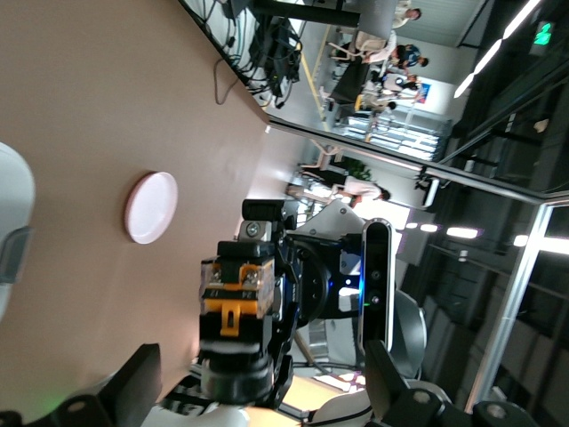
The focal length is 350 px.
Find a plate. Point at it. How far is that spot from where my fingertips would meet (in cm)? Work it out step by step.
Where the fingertips would meet: at (265, 347), depth ≈ 16.4 cm
Plate: at (153, 200), depth ≈ 85.7 cm
Forward = object depth - fingertip depth = 85.7 - 16.4 = 69.3 cm
Right of the fingertips ≈ -32.4 cm
Down from the fingertips ≈ -10.4 cm
Straight-line distance = √(forward² + right² + down²) = √(69.3² + (-32.4)² + (-10.4)²) = 77.2 cm
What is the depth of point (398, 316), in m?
0.378
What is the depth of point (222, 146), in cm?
115.8
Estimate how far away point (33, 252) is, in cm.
57.4
